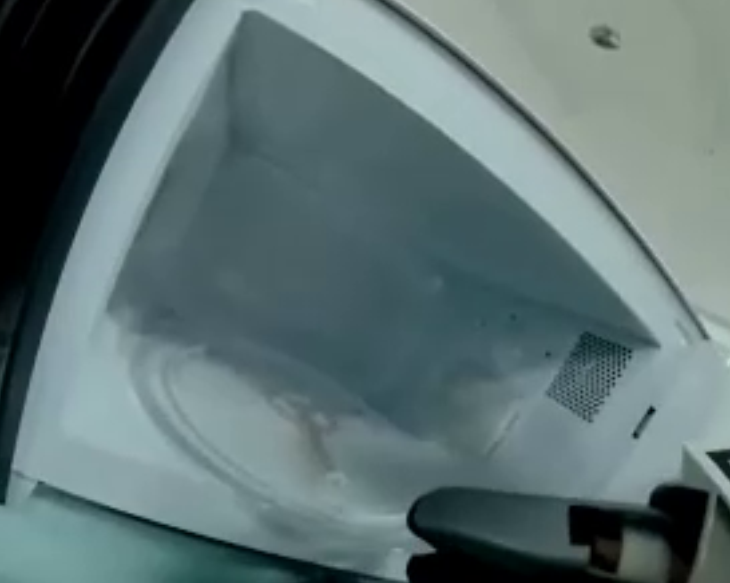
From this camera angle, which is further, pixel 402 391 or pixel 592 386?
pixel 402 391

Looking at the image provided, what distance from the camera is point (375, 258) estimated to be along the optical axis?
1.409 ft

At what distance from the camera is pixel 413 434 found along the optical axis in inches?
14.59

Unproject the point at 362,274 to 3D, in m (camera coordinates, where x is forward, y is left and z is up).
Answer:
(0.428, 0.003, 0.018)

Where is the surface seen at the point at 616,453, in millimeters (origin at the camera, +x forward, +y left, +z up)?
(227, -164, -97)

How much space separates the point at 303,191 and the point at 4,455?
1.097 ft

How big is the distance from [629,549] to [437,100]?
0.599 ft

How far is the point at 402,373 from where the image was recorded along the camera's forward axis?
43.3 centimetres

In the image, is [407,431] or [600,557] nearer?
[600,557]

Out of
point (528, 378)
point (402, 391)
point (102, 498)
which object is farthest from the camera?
point (402, 391)

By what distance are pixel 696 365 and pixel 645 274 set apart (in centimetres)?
9.0

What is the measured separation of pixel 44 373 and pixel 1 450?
0.107 ft

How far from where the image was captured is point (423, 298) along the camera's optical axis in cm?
45.2

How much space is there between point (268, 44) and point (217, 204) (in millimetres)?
247

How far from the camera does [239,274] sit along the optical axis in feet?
1.281

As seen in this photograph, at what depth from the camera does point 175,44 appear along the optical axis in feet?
0.393

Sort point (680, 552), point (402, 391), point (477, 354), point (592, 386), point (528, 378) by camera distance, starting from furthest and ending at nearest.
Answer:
point (402, 391)
point (477, 354)
point (528, 378)
point (592, 386)
point (680, 552)

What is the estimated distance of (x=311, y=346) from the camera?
1.394 ft

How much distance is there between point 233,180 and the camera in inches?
14.61

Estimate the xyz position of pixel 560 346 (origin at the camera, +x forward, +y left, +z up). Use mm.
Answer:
(289, -146, -37)

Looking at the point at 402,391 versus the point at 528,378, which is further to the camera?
the point at 402,391

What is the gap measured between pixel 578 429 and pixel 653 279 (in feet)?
0.344

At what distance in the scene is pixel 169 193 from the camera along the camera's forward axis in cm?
31.3
